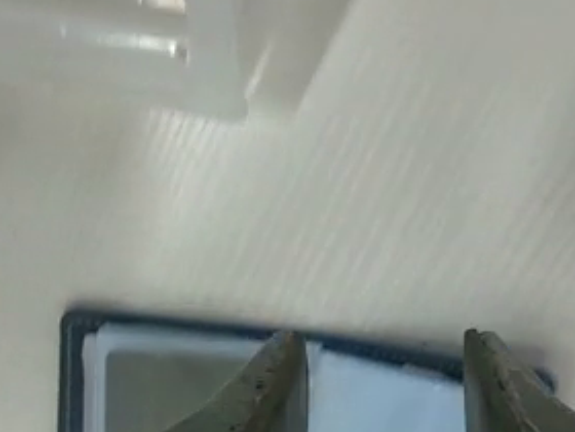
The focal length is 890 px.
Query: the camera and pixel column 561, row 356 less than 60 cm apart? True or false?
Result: True.
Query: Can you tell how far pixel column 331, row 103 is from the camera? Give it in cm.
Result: Roughly 26.9 cm.
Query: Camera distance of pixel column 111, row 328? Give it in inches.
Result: Roughly 11.4 in from the viewpoint.
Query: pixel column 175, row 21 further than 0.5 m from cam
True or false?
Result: False.
